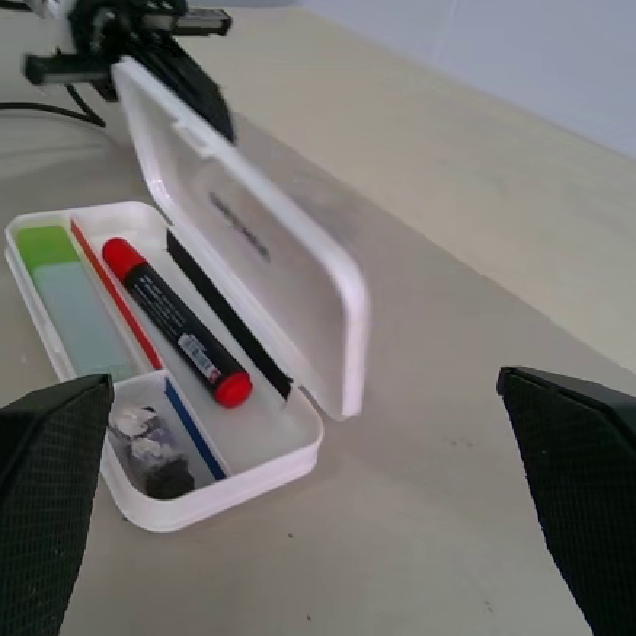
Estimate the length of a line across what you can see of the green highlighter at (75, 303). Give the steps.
True span ≈ 2.4 cm
Edge pixels: (50, 315), (96, 294)
Span in the image = √((96 − 50)² + (315 − 294)²) = 51 px
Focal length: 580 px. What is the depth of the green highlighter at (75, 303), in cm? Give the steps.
Distance from the camera = focal length × true span ÷ span in the image = 580 × 2.4 ÷ 51 = 27.3 cm
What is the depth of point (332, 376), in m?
0.231
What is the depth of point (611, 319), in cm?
35.5
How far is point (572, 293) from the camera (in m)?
0.371
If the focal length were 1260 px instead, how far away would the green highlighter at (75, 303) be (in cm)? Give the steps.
Distance from the camera = focal length × true span ÷ span in the image = 1260 × 2.4 ÷ 51 = 59.3 cm
